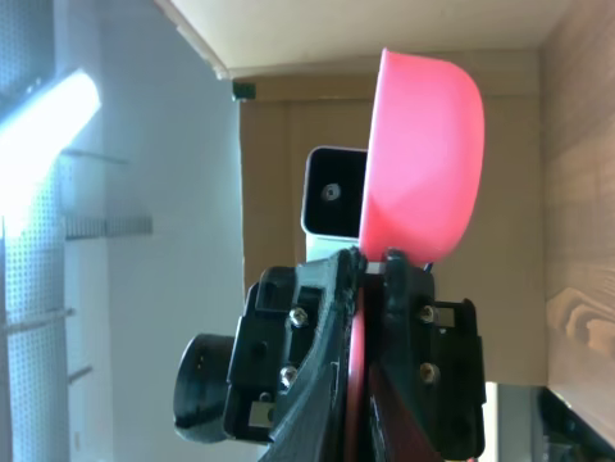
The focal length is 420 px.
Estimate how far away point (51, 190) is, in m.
1.96
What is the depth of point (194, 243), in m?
2.35
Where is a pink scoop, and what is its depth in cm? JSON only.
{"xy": [426, 153], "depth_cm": 11.7}
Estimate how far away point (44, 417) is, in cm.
193.1
